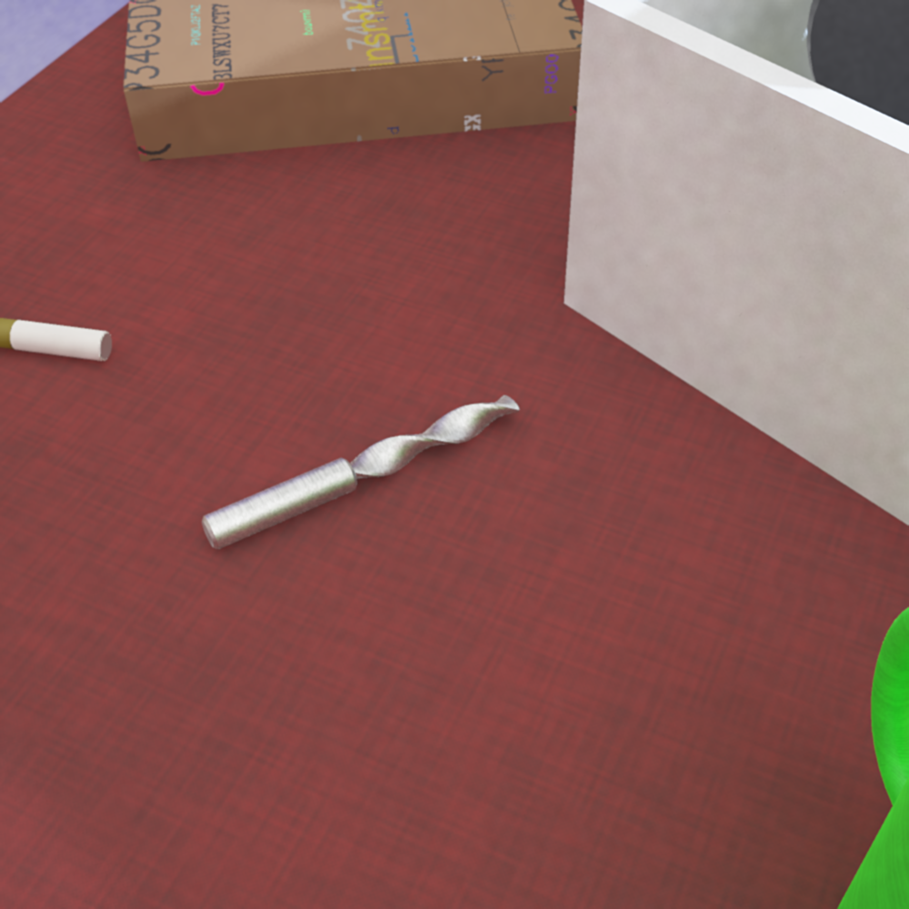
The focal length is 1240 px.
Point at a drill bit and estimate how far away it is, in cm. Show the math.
Location: (344, 474)
Opposite edges: (206, 534), (514, 402)
Apparent size = sqrt((514 - 206)**2 + (534 - 402)**2) = 335 px
Real size ~ 11.0 cm
Distance from the camera = focal length * real size / apparent size = 1240 * 11.0 / 335 = 40.7 cm
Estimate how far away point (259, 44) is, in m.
0.522
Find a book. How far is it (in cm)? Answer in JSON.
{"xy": [343, 71], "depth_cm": 50.9}
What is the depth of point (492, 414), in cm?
41.3
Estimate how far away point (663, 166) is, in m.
0.385
